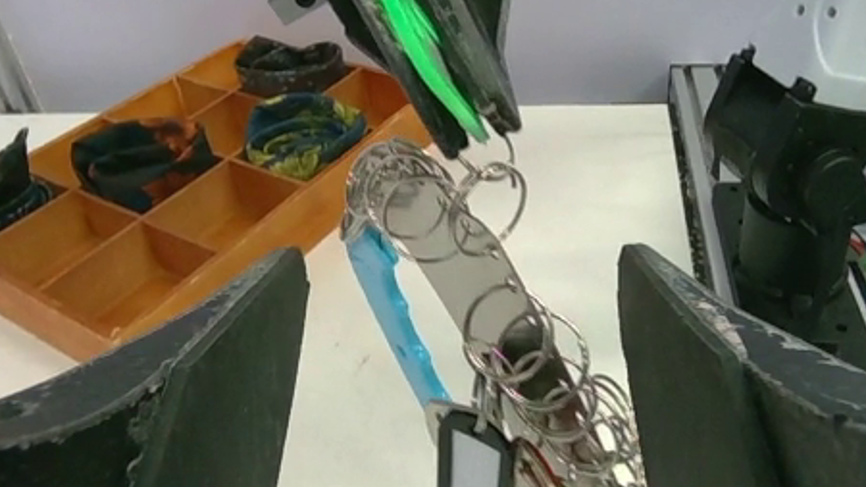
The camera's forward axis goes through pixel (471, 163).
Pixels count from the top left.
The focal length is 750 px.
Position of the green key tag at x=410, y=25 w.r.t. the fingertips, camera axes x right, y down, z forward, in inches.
-0.3, -1.7, -0.8

